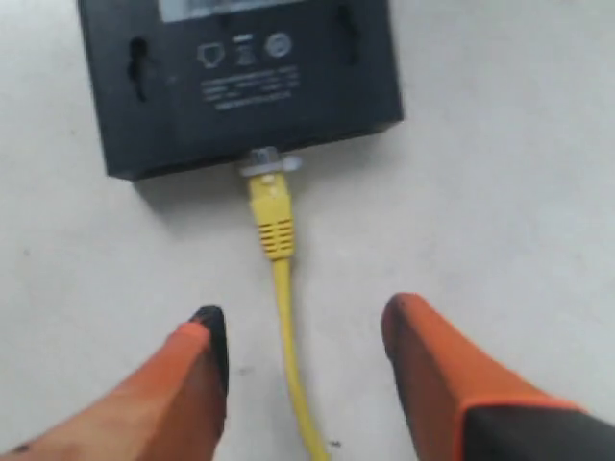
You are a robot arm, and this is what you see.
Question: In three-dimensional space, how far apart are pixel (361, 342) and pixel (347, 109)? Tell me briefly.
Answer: A string stretched from pixel (361, 342) to pixel (347, 109) would measure 8.0 cm.

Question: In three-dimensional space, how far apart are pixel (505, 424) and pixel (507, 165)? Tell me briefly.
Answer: A string stretched from pixel (505, 424) to pixel (507, 165) would measure 12.2 cm.

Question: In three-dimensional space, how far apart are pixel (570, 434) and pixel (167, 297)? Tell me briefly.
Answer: A string stretched from pixel (570, 434) to pixel (167, 297) would measure 12.6 cm.

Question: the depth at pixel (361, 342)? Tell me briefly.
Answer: Measured from the camera, pixel (361, 342) is 16.4 cm away.

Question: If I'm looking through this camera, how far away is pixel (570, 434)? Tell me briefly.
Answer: In this image, the depth of pixel (570, 434) is roughly 6.2 cm.

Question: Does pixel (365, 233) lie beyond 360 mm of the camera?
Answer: Nope

